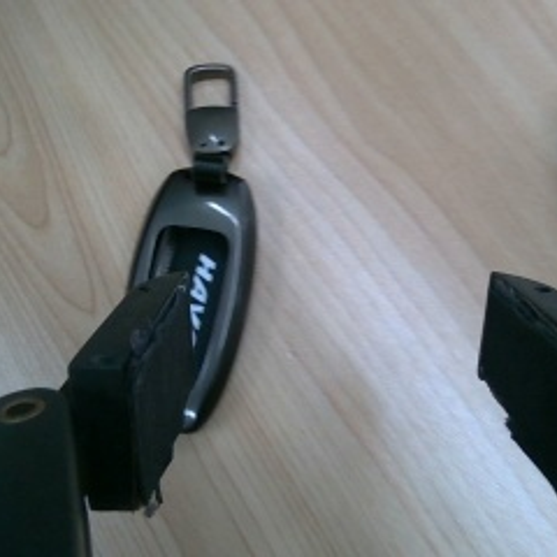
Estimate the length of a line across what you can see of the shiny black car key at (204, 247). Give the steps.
Real size ≈ 3.7 cm
Endpoints: (143, 235), (252, 257)
Size in the image = √((252 − 143)² + (257 − 235)²) = 111 px
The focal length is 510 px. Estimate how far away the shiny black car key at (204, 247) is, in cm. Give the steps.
Depth = focal length × real size ÷ size in the image = 510 × 3.7 ÷ 111 = 17.0 cm
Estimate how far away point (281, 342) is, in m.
0.18
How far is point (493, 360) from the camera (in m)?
0.09
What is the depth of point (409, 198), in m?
0.19
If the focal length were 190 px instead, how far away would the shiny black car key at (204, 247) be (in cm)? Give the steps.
Depth = focal length × real size ÷ size in the image = 190 × 3.7 ÷ 111 = 6.3 cm
